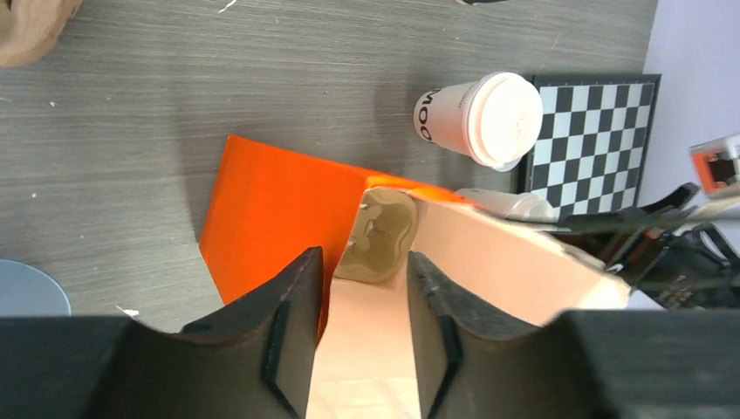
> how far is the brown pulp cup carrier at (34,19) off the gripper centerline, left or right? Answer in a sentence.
To line the gripper up with the brown pulp cup carrier at (34,19), it needs to move 192 mm left.
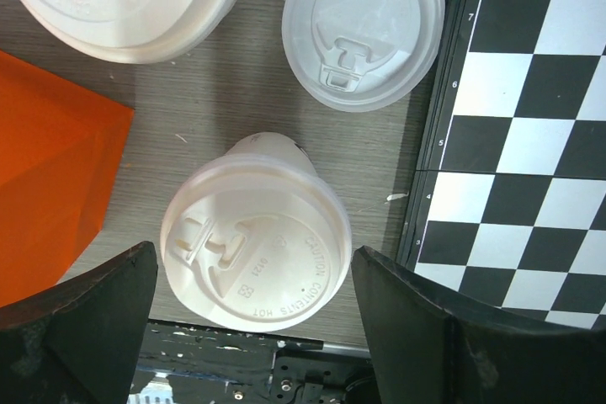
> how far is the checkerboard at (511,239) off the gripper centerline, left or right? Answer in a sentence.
To line the gripper up with the checkerboard at (511,239), it needs to move 179 mm right.
